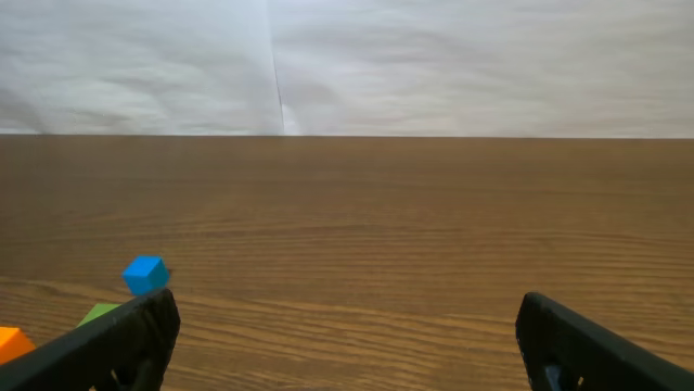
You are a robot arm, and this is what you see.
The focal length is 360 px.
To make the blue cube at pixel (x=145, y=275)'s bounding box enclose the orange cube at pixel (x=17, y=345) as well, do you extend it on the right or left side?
Left
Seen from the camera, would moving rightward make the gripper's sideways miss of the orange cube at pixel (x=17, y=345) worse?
Yes
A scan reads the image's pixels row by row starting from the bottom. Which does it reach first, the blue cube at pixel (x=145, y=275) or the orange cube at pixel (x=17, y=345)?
The orange cube
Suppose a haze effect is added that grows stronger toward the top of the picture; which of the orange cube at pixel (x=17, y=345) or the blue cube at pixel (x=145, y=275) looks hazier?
The blue cube
